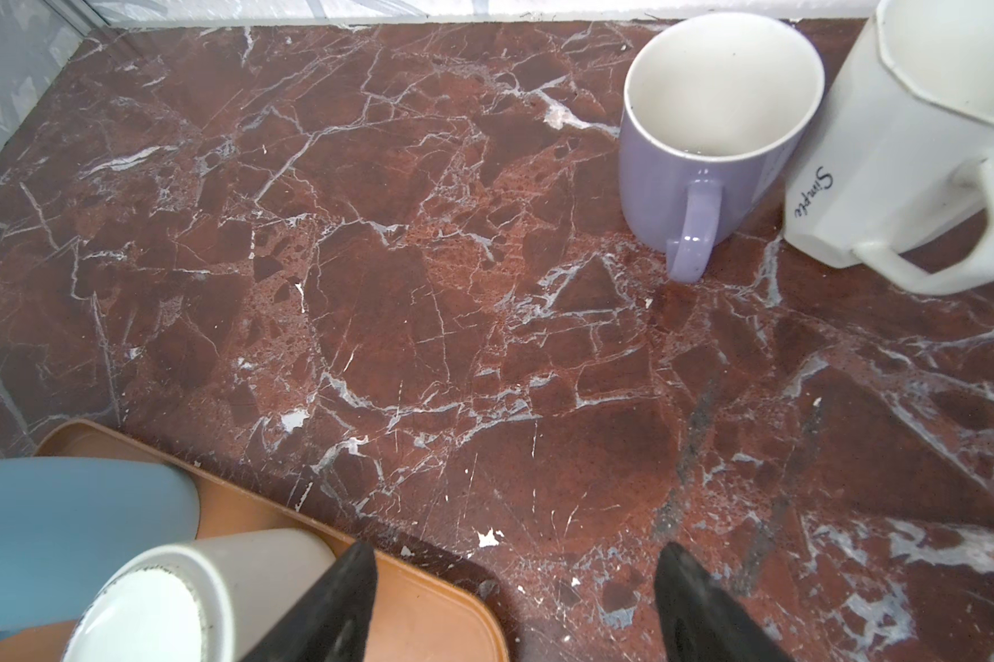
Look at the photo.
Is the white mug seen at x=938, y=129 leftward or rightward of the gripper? Right.
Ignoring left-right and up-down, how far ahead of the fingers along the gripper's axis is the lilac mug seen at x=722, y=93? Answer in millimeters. 195 mm.
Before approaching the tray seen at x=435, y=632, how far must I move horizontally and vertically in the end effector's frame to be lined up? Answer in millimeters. 38 mm left and 136 mm down.
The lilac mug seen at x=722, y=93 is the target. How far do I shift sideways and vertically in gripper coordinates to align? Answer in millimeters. 127 mm right and 108 mm up.
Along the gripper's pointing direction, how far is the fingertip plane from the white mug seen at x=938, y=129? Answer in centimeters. 8.9 cm.
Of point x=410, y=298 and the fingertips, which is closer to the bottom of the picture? The fingertips.
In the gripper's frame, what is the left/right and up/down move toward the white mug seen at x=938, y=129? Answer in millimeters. 154 mm right and 89 mm up.
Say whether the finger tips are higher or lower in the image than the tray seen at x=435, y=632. Higher.
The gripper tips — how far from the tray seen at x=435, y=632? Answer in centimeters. 15.2 cm.
